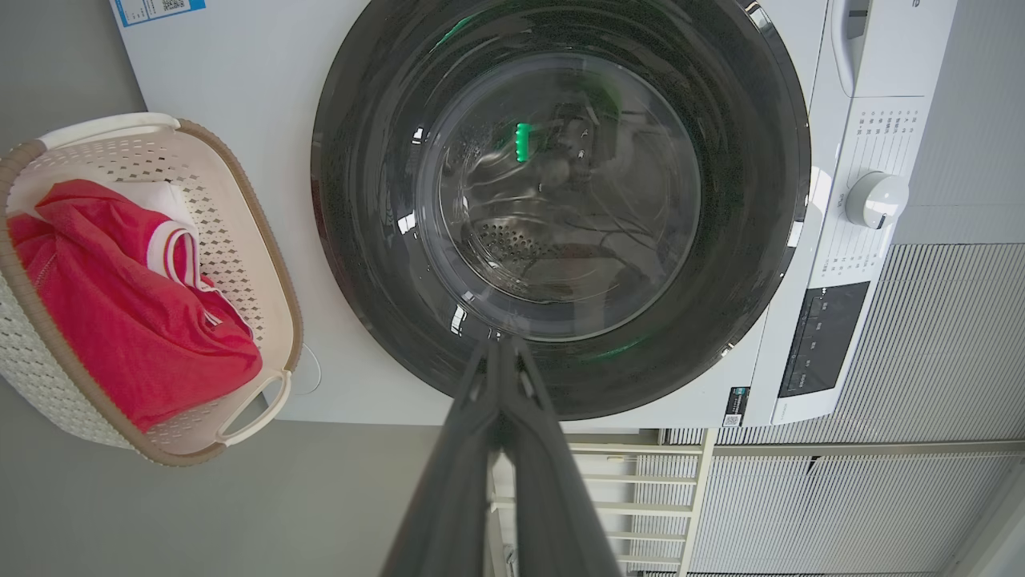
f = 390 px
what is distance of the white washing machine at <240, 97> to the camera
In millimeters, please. The range from the camera to the white washing machine at <240, 97> is 378 mm.
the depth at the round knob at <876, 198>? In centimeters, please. Seen from the camera, the round knob at <876, 198> lies at a depth of 34.1 cm.
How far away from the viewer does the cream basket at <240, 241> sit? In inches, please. The camera is separated from the cream basket at <240, 241> by 16.6 in.
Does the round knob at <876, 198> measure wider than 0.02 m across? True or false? true
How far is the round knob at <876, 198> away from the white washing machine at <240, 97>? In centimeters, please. The vector from the round knob at <876, 198> to the white washing machine at <240, 97> has a length of 61.2 cm.
